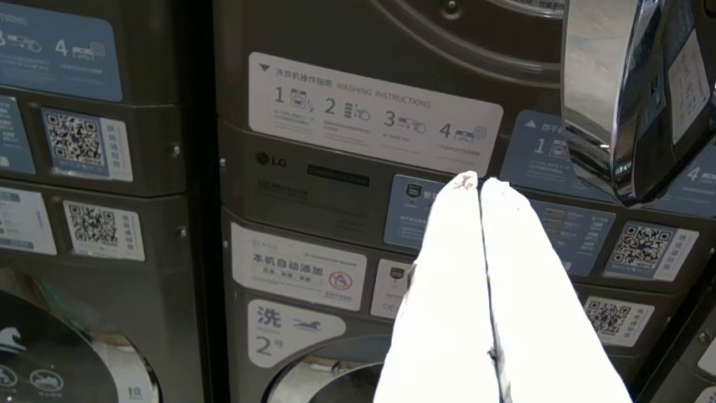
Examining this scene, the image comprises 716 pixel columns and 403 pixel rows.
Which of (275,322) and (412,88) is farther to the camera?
(275,322)

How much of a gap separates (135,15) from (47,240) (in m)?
0.368

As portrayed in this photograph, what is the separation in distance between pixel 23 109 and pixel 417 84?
471 millimetres

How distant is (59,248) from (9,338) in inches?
10.84

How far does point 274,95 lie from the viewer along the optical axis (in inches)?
25.36

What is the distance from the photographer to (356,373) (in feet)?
2.938

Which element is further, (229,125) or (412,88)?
(229,125)

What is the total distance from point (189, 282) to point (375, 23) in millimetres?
507

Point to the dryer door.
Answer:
(646, 50)

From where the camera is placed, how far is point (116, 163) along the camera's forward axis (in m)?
0.743

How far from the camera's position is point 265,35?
2.002 feet

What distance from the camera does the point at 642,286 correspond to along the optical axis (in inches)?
27.92

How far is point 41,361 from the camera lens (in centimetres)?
100.4

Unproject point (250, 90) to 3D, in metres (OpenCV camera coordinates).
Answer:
(-0.118, -0.124, 0.647)

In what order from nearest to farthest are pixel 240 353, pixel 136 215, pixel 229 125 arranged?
pixel 229 125
pixel 136 215
pixel 240 353

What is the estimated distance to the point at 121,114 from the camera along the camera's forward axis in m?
0.704

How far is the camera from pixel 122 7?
2.083 feet

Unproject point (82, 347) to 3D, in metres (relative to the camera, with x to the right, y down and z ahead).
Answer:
(-0.454, 0.244, 0.963)
